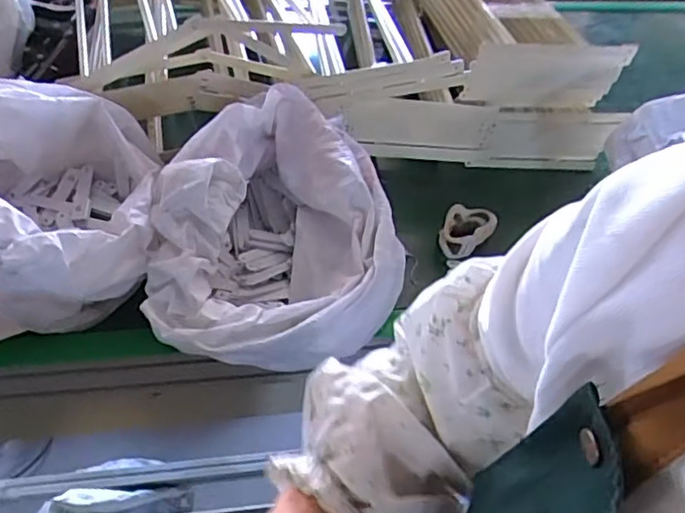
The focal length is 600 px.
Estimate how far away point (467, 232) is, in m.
0.86
